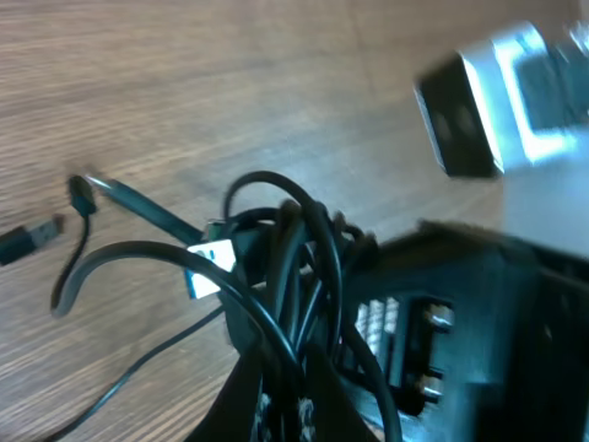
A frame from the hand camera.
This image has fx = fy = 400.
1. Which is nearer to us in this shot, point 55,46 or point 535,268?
Point 535,268.
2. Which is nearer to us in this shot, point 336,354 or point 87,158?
Point 336,354.
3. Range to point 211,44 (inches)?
10.1 inches.
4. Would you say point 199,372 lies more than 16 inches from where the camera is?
No.
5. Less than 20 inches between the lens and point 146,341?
Yes.
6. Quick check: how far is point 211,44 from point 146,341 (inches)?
7.4 inches.
